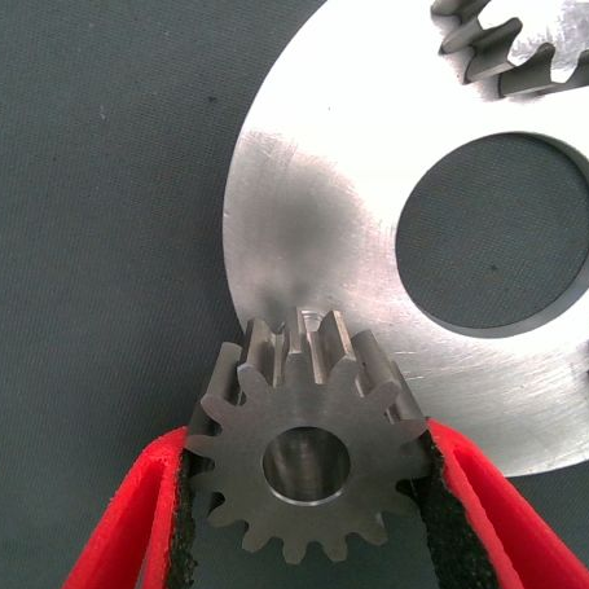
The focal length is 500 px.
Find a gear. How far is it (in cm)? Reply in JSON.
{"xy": [316, 414], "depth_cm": 8.1}
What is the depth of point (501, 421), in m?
0.140
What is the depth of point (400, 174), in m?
0.121
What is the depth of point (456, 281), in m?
0.135
